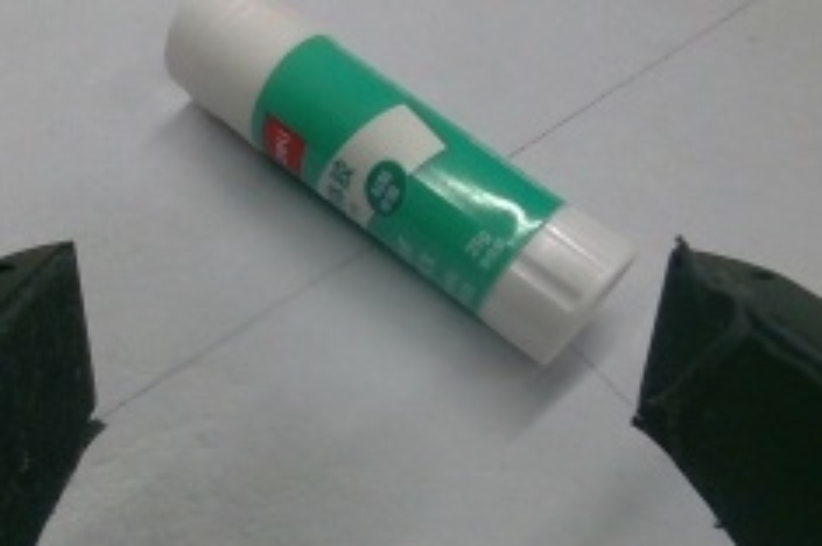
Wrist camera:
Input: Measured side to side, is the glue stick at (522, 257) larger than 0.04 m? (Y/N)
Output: N
